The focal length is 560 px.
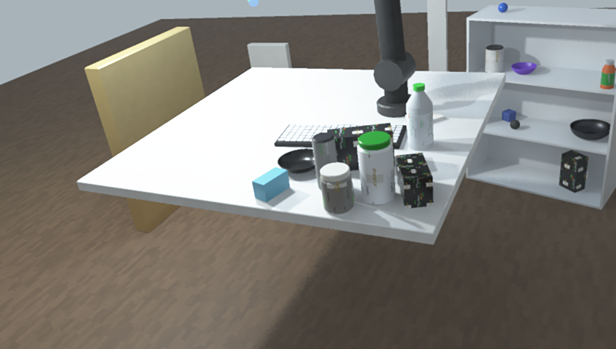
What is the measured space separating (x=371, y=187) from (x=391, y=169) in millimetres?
58

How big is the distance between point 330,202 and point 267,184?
0.173 meters

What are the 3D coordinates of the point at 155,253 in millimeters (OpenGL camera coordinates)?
(-666, -343, -2442)

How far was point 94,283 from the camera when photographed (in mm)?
2304

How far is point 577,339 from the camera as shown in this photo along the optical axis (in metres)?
1.728

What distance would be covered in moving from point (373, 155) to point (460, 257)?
1.118 m

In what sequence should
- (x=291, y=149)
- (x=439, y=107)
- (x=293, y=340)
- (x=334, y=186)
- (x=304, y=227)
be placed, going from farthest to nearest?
(x=304, y=227)
(x=293, y=340)
(x=439, y=107)
(x=291, y=149)
(x=334, y=186)

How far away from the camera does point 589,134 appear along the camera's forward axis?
2.253 metres

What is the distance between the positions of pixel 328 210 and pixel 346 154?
205 millimetres

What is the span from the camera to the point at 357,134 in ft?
4.535

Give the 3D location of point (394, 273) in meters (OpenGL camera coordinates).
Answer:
(0.328, -0.374, -2.115)

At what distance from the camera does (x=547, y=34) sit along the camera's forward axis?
236.2cm

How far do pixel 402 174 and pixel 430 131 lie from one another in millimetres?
280

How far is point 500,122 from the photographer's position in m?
2.564

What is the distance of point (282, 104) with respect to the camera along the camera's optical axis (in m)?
1.903

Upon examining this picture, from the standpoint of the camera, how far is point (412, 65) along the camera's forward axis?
166.2cm

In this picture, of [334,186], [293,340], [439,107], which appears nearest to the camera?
[334,186]

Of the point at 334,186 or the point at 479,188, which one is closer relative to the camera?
the point at 334,186

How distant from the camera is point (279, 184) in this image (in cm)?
134.9

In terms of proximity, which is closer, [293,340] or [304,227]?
[293,340]

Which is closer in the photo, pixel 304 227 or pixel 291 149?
pixel 291 149

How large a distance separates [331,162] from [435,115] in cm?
47.9

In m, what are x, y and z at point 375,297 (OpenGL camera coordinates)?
(0.244, -0.442, -2.011)
